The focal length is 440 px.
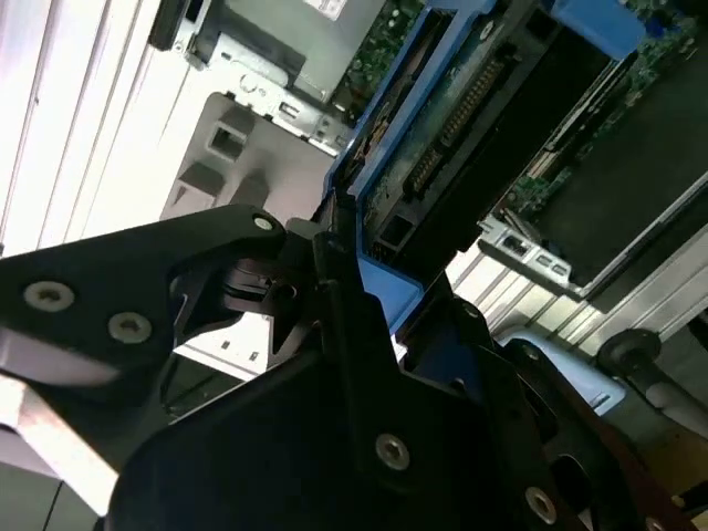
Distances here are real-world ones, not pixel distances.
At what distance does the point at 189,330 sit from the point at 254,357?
20.28 inches

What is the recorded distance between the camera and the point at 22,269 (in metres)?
0.067

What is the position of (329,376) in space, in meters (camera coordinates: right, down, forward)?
(-0.004, 0.020, 0.079)

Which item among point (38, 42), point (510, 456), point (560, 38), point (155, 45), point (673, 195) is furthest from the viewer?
point (38, 42)

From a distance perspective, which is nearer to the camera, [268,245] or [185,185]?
[268,245]

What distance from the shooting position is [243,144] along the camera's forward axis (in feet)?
1.392

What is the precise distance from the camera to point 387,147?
146 mm

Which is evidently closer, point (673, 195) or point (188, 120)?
point (673, 195)

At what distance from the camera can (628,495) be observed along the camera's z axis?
8.3 cm

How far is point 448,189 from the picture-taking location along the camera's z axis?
116 millimetres

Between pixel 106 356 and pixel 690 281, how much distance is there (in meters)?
0.651

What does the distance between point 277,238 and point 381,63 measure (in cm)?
32.9

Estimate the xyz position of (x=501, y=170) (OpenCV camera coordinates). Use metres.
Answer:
(0.038, -0.024, 0.112)

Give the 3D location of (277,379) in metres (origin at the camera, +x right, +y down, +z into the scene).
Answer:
(-0.013, 0.020, 0.074)

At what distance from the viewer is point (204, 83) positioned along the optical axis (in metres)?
0.411

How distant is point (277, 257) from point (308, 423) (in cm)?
4.9

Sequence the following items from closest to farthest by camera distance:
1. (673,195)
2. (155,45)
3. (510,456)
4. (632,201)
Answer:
1. (510,456)
2. (155,45)
3. (673,195)
4. (632,201)

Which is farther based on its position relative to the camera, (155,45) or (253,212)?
(155,45)

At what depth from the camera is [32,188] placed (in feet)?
1.518

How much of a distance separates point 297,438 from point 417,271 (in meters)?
0.072

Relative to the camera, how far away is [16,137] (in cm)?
43.4

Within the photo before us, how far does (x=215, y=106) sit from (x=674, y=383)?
60.9cm

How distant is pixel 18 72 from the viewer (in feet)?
1.324
